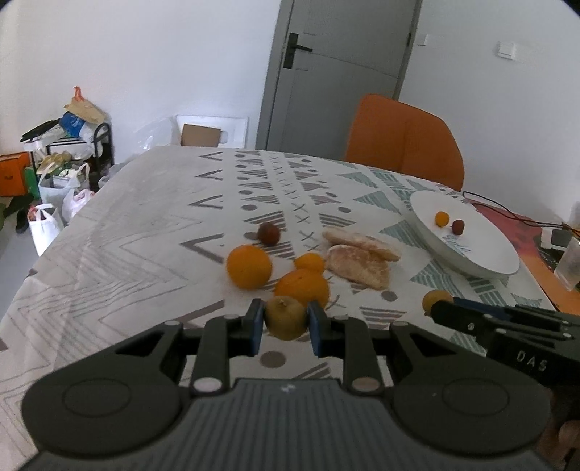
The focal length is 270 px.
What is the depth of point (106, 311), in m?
0.18
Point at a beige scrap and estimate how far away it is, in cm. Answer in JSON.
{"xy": [355, 263], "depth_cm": 26.5}
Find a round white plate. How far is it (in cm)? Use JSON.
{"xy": [482, 252], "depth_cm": 35.0}
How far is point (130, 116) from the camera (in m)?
1.39
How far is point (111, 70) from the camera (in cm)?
116.8
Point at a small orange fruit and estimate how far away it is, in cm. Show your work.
Pixel: (248, 265)
Opposite edges: (238, 246), (259, 287)
Size in the image = sqrt((259 - 238)^2 + (287 - 246)^2) = 46 px
Physical size ≈ 3.8 cm
Depth = focal length * physical size / size in the image = 270 * 3.8 / 46 = 22.3 cm
